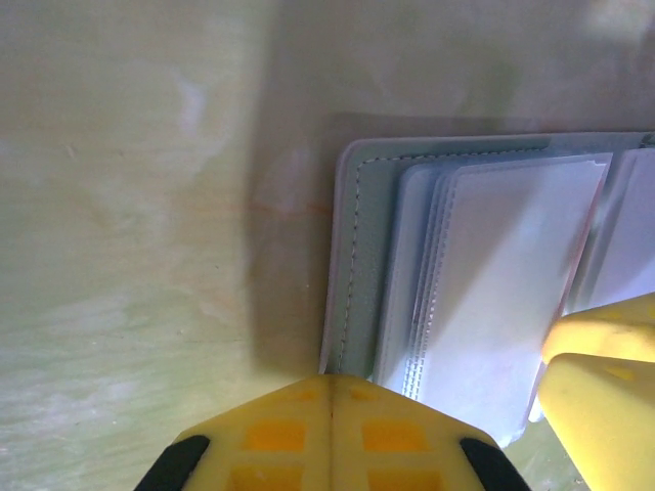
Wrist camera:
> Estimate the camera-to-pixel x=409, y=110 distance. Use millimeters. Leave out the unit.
79
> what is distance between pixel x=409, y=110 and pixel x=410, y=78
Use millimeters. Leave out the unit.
6
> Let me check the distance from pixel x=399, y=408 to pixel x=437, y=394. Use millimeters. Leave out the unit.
35
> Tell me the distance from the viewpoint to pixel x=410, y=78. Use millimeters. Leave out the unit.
77
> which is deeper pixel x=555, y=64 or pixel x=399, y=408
pixel x=555, y=64
